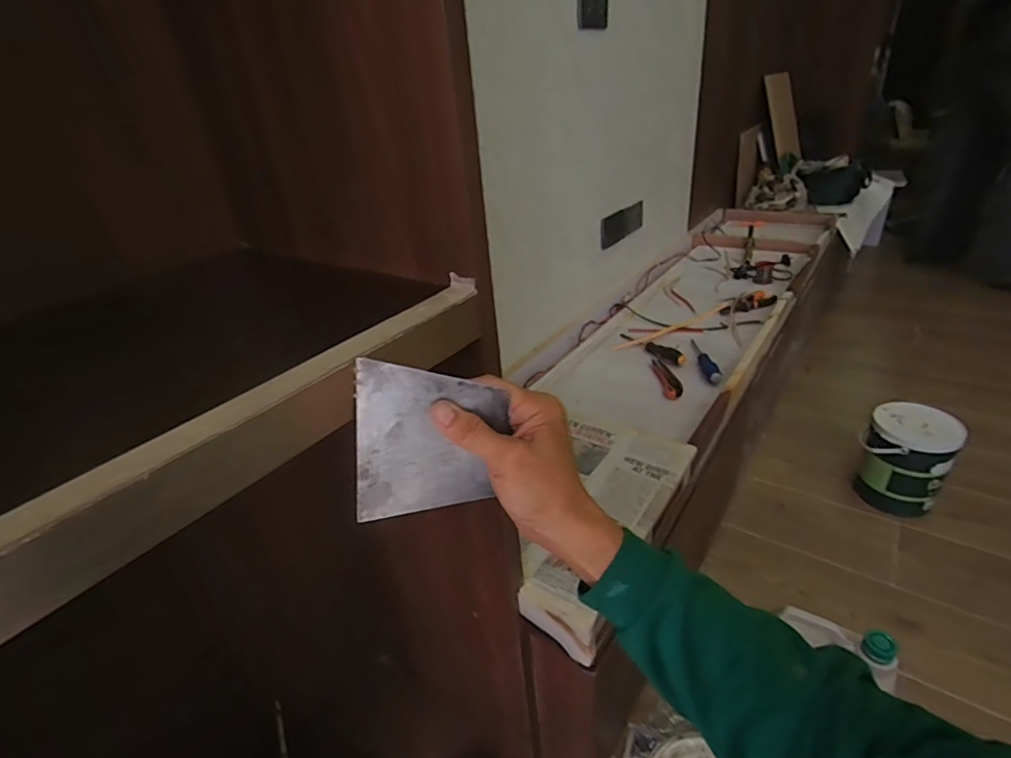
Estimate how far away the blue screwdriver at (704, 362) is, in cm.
110.3
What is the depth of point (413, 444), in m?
0.342
